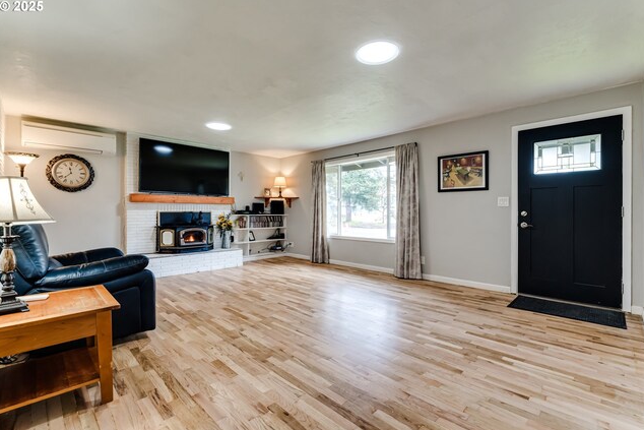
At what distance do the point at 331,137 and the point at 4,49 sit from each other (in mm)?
4006

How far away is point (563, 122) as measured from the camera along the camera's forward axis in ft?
11.7

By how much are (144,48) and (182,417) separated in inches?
105

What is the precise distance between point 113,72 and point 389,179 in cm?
408

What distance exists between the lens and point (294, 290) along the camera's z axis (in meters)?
4.10

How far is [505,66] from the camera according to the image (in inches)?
108

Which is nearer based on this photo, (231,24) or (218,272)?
(231,24)

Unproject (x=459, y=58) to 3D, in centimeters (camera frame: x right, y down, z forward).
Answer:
(119, -135, 258)

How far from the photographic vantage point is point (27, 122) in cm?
408

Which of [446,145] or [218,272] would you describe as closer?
[446,145]

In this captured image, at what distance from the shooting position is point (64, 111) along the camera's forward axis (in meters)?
3.94

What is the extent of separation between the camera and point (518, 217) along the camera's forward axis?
3860 mm

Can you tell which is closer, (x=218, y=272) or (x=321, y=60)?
(x=321, y=60)

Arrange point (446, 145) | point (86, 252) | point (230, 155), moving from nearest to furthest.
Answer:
point (86, 252), point (446, 145), point (230, 155)

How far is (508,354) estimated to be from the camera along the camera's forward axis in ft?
7.47

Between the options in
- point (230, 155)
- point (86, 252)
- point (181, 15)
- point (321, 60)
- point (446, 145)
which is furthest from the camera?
point (230, 155)

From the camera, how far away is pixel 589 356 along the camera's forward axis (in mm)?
2243

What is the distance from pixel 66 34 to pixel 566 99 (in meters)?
4.95

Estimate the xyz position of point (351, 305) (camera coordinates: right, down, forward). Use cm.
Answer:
(34, 104, 344)

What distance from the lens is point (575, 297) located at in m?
3.46

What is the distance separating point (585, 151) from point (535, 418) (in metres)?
3.22

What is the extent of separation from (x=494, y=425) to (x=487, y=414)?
9 centimetres

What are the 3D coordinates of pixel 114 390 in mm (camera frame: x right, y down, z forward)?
(-1268, 1072, 1821)
